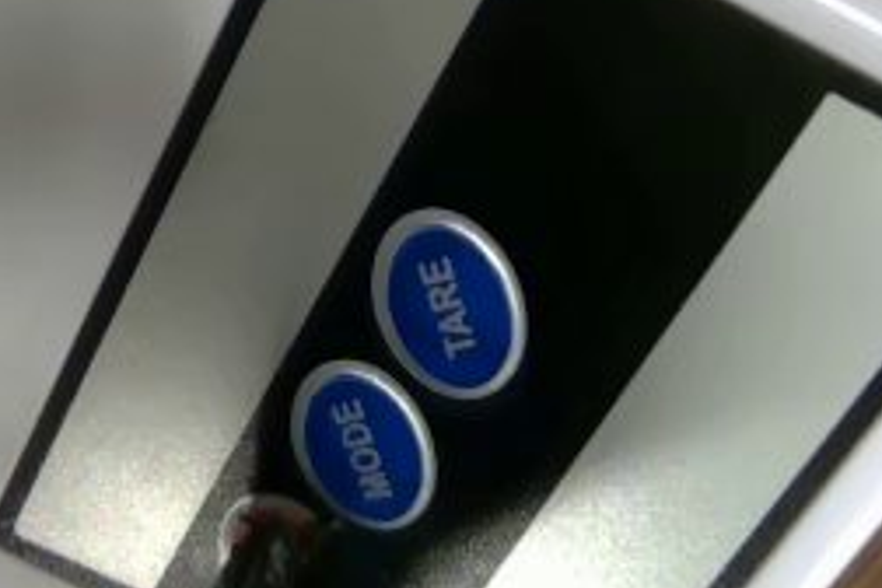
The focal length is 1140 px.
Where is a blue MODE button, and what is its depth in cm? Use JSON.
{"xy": [358, 425], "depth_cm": 9.0}
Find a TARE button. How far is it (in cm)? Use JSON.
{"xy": [442, 285], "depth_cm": 8.5}
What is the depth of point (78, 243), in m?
0.09
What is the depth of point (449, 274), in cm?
8.5
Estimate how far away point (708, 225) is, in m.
0.08
